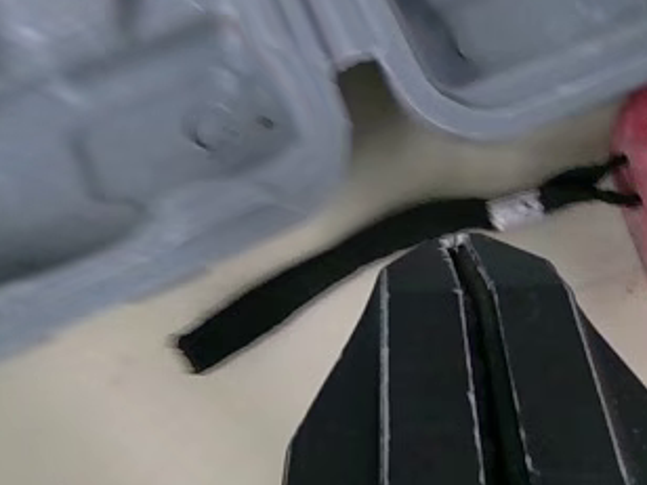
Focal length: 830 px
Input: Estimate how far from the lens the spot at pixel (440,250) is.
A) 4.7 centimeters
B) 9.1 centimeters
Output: B) 9.1 centimeters
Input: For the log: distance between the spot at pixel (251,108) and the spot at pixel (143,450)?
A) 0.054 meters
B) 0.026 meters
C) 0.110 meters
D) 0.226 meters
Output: A) 0.054 meters
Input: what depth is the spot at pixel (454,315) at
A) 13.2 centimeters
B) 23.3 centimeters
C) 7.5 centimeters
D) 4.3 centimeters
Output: C) 7.5 centimeters
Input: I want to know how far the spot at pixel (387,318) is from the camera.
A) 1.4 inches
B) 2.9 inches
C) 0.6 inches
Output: B) 2.9 inches
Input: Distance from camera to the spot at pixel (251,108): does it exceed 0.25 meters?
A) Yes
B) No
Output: B) No
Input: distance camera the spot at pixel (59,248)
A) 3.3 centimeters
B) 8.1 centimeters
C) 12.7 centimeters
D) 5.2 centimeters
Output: C) 12.7 centimeters
